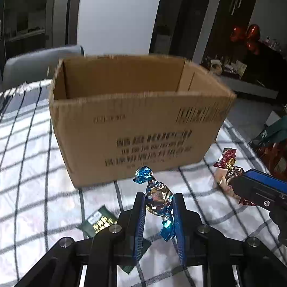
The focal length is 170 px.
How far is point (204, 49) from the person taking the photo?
2.10 m

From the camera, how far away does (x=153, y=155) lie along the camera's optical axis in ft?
0.77

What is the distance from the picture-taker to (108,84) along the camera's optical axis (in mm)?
280

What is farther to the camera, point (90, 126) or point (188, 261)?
point (90, 126)

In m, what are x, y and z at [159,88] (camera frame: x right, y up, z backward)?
(0.031, 0.113, -0.323)

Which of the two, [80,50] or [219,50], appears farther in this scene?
[219,50]

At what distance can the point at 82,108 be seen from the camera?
5.58 inches

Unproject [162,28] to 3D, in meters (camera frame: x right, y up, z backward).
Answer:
(0.329, 2.405, -2.830)

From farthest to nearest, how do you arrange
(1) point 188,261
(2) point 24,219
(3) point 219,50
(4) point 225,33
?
(3) point 219,50 > (4) point 225,33 > (2) point 24,219 > (1) point 188,261

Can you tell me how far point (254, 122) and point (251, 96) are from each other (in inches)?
35.16

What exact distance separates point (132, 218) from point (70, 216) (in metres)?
0.16

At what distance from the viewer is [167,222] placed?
0.11 m

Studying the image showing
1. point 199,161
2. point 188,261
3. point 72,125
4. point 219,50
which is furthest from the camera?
point 219,50

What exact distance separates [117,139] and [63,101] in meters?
0.07

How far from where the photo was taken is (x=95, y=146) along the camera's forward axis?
0.18 m

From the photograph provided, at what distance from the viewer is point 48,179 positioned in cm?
23.9

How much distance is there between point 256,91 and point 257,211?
116.81 inches

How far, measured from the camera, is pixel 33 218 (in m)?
0.19

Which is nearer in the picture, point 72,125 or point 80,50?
point 72,125

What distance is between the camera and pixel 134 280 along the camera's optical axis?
0.15 metres

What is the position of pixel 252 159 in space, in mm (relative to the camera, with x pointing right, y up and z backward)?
(258, -35, -330)

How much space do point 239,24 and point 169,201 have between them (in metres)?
2.85

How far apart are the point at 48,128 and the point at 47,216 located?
20.2 cm
